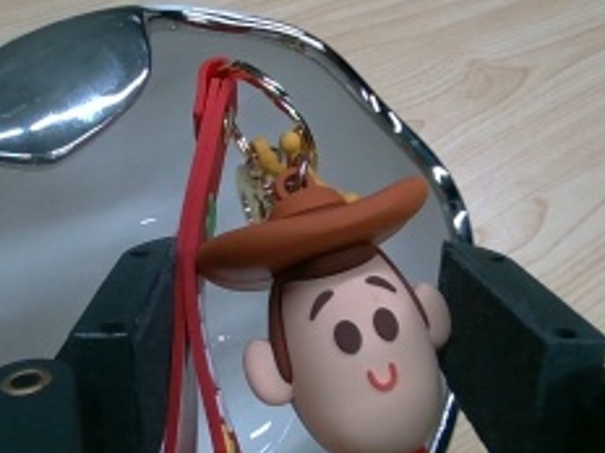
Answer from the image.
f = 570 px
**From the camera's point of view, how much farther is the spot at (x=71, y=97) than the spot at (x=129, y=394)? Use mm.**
23 mm.

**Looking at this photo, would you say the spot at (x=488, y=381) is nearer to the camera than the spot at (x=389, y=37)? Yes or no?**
Yes.

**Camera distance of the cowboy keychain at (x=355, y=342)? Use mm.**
83 mm.

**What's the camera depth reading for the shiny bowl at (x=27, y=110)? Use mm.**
90 mm.

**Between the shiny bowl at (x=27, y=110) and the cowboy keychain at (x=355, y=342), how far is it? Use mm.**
65 mm.

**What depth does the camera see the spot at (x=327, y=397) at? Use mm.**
83 mm.

